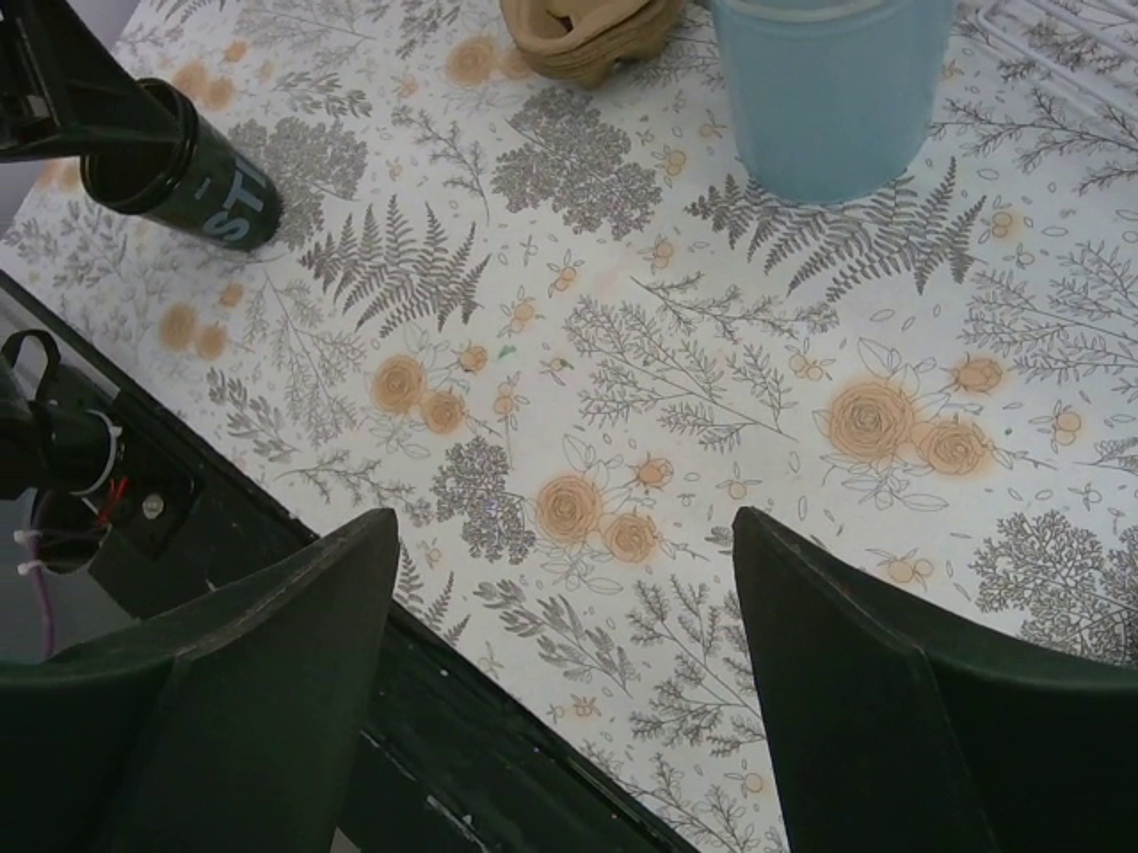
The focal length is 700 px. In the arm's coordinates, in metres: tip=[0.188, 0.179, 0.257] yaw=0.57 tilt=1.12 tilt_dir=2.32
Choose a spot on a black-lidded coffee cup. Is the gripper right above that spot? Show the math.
Black-lidded coffee cup: at (191, 185)
Going straight down, the gripper lands at: (724, 563)
Gap right in the picture ≈ -0.312 m
Gap up in the picture ≈ 0.236 m
Picture right, in the arm's axes = (cos(yaw), sin(yaw)) = (cos(0.57), sin(0.57)) = (0.842, 0.540)
Picture up, in the arm's axes = (-sin(yaw), cos(yaw)) = (-0.540, 0.842)
Move = gap right × picture right + gap up × picture up = -0.312 × (0.842, 0.540) + 0.236 × (-0.540, 0.842) = (-0.390, 0.030) m
Target = tip + move = (0.188, 0.179) + (-0.390, 0.030) = (-0.202, 0.209) m
Length of the move = √((-0.390)² + 0.030²) = 0.391 m
Lined up (within 0.02 m)? 0.391 ≥ 0.02, so no
